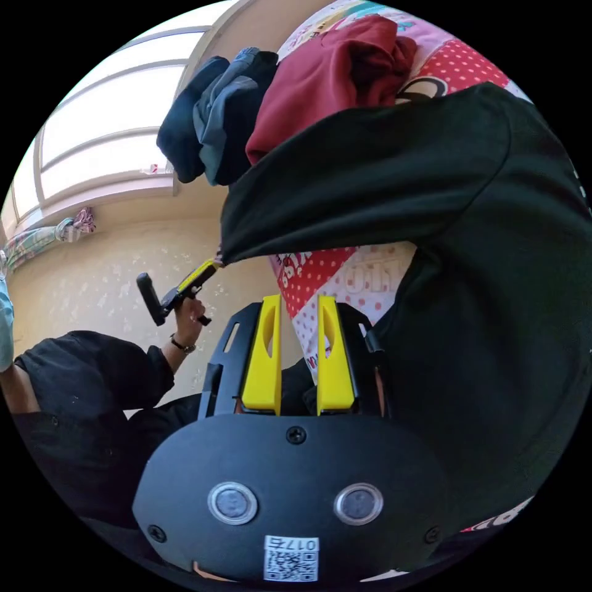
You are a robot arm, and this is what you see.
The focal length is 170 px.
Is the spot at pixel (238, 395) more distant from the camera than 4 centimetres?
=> Yes
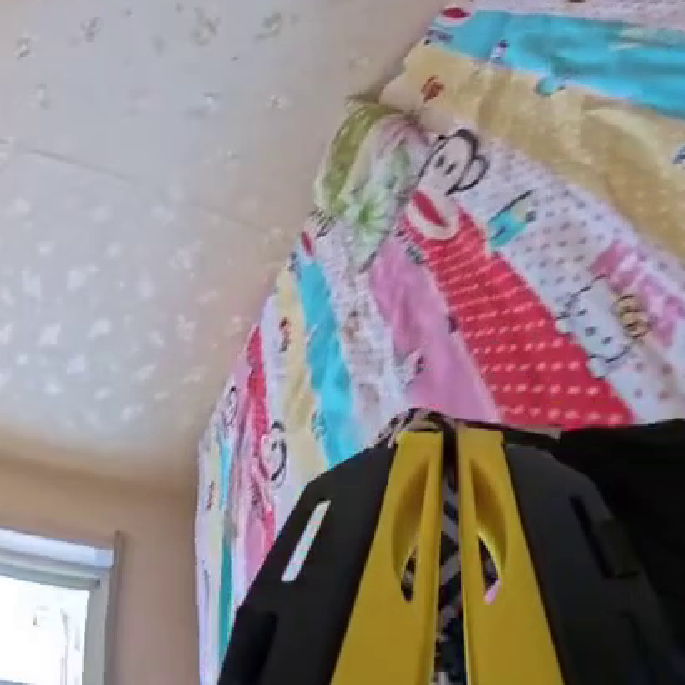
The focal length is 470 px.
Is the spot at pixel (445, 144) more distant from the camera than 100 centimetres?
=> No
